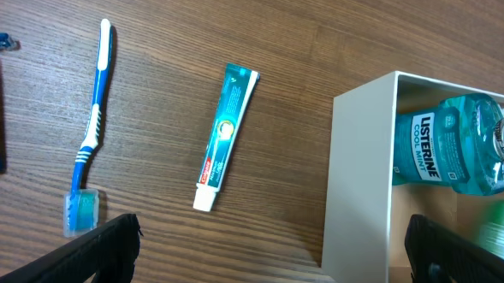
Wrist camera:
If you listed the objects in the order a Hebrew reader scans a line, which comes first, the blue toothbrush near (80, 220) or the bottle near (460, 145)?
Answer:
The bottle
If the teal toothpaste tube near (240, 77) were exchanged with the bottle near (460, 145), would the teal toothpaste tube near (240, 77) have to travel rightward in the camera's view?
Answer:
Yes
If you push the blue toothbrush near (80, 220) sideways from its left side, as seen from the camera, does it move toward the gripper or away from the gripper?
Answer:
Toward the gripper
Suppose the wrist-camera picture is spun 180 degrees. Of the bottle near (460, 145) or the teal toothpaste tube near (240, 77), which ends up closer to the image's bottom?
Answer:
The teal toothpaste tube
